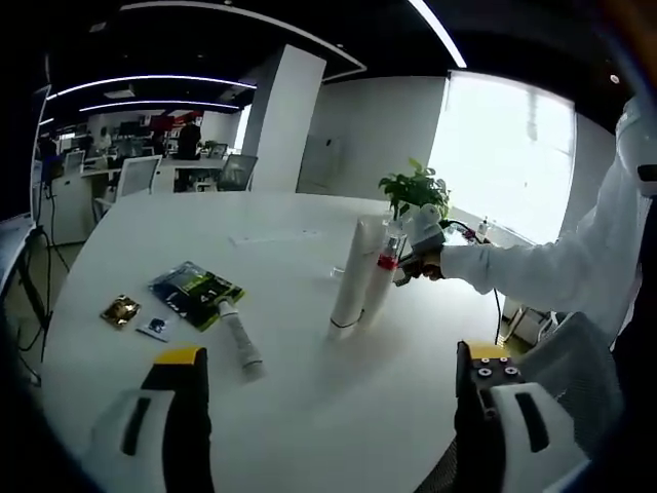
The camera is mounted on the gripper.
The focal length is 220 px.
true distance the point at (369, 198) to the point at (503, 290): 2.84 metres
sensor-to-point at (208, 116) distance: 3.83 metres
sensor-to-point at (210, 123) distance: 3.95 metres
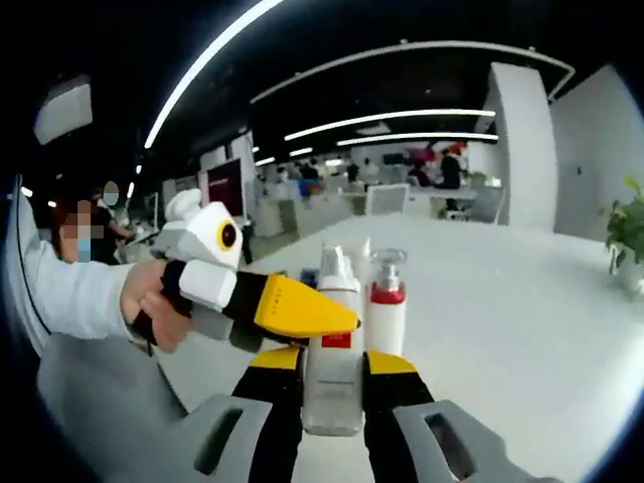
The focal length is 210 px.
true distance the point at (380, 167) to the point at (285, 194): 1.85 metres
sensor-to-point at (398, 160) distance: 3.67 metres
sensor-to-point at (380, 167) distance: 3.76 metres
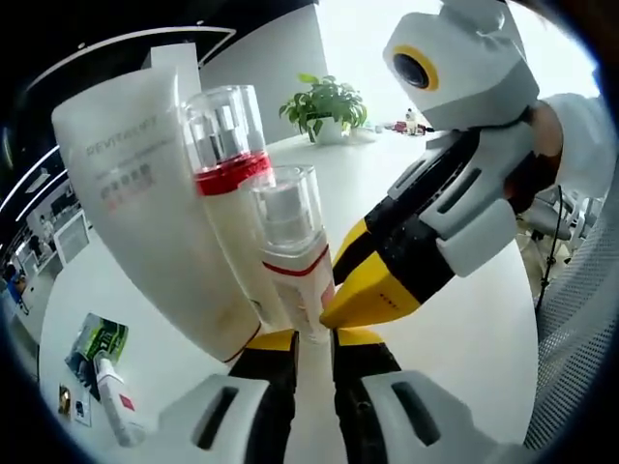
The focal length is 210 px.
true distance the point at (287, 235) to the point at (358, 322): 0.05 metres
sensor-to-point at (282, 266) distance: 0.09 metres
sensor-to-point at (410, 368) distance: 0.10 metres
